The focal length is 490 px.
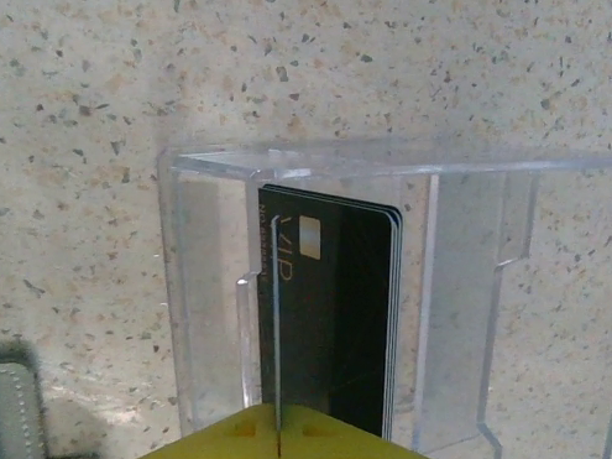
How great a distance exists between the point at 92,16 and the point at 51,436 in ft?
0.428

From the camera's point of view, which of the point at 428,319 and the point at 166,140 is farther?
the point at 428,319

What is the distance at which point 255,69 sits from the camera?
0.482 ft

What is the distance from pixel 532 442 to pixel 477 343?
0.222 feet

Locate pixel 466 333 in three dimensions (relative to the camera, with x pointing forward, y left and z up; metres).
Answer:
(0.197, -0.064, -0.042)

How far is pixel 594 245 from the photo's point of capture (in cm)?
20.9

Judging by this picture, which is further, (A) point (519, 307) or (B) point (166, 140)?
(A) point (519, 307)

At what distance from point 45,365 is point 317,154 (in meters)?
0.110

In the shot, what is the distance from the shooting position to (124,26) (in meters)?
0.132

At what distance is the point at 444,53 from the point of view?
167mm

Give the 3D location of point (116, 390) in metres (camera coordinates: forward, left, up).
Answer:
(0.155, 0.063, -0.054)

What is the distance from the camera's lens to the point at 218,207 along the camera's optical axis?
153mm

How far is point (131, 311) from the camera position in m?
0.151

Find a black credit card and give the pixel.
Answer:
(333, 307)

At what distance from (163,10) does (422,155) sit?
9.5 cm

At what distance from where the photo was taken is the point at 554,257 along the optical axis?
20.3 centimetres

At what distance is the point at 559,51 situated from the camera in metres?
0.182

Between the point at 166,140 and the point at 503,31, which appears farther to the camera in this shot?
the point at 503,31
